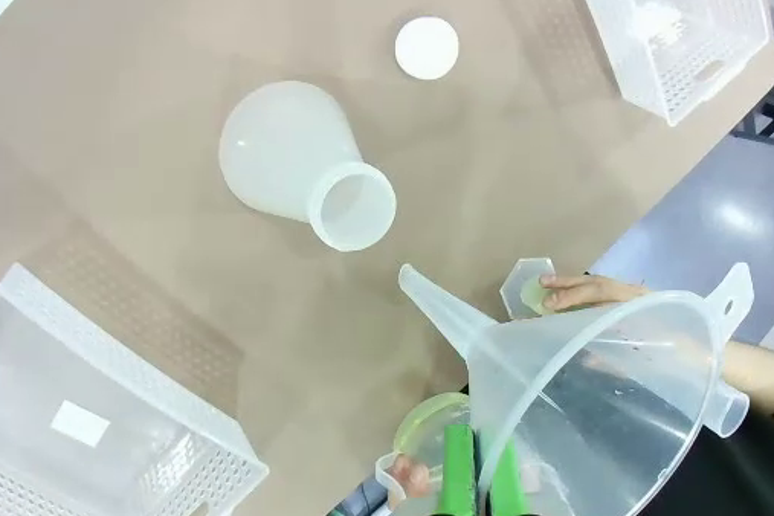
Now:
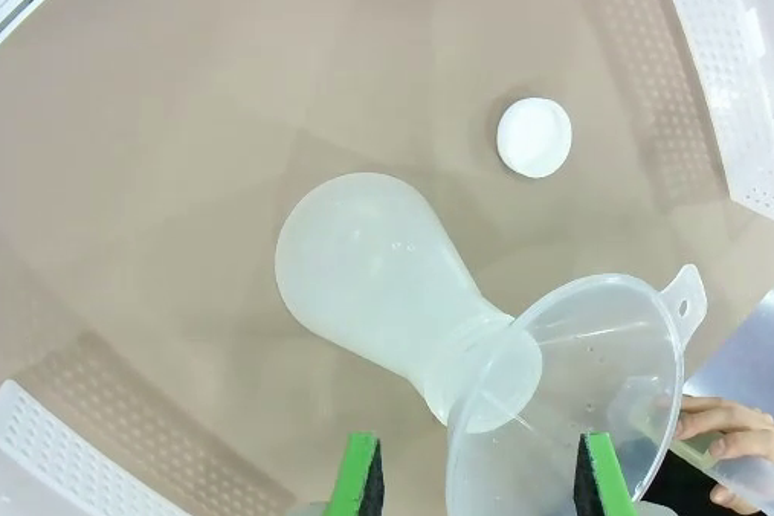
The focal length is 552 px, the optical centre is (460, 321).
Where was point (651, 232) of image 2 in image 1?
[543, 126]
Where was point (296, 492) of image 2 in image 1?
[246, 349]
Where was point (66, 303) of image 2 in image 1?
[60, 196]
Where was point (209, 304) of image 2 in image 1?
[170, 190]
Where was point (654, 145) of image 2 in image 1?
[541, 52]
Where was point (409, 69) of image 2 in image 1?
[320, 1]
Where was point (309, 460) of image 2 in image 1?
[253, 318]
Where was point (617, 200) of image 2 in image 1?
[507, 99]
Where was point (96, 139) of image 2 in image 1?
[83, 70]
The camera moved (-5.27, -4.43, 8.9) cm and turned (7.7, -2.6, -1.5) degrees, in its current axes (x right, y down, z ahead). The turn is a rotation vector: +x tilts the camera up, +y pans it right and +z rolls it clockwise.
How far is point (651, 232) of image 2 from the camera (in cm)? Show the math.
In image 1: (543, 126)
Lens distortion: too large to triangulate
Estimated depth ≈ 45.0 cm
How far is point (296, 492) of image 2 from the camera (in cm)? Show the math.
In image 1: (246, 349)
Lens distortion: too large to triangulate
Estimated depth ≈ 38.4 cm
